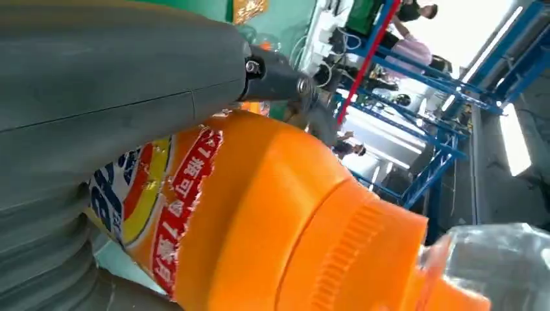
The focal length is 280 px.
### If I'm looking through this camera, how far away is the point at [381, 17]?
158.4 centimetres

### Is the point at [247, 24] in excess of 70 centimetres from the lens? (yes/no)
No

### How far is it from the point at [381, 17] over to the point at [247, 24]?
137.0 centimetres

### Quick one: depth of the point at [251, 34]?
53.3 centimetres

